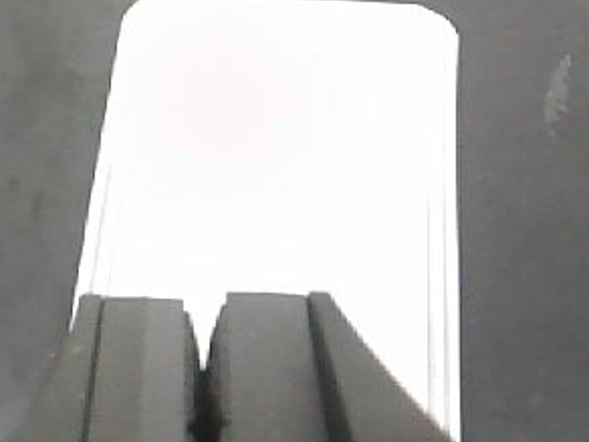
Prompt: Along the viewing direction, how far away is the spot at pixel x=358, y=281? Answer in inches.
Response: It's about 15.7in away.

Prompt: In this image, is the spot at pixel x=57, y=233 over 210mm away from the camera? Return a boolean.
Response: True

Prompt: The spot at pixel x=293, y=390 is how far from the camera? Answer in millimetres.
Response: That's 101mm.

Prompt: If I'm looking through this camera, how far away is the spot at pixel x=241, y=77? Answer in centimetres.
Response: It's 43.1cm away.

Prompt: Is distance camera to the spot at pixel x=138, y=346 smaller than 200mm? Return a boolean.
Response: True

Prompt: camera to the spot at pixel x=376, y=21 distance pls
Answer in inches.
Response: I'd say 17.4in.

